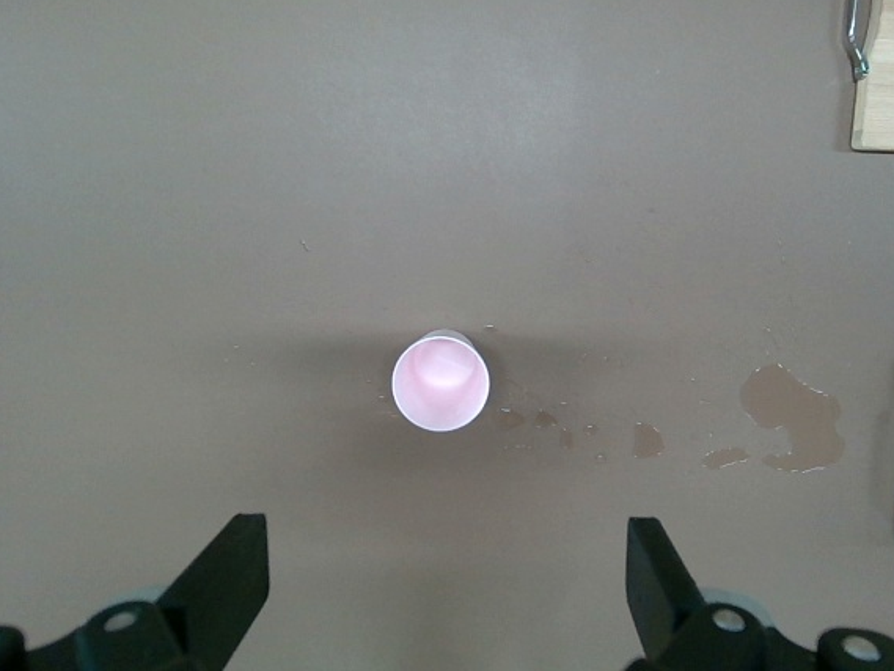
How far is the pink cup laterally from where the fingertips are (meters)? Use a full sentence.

Centering the tool tip on the pink cup calls for a sideways translation of 0.034 m left.

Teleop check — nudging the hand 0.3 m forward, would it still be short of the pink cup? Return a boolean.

True

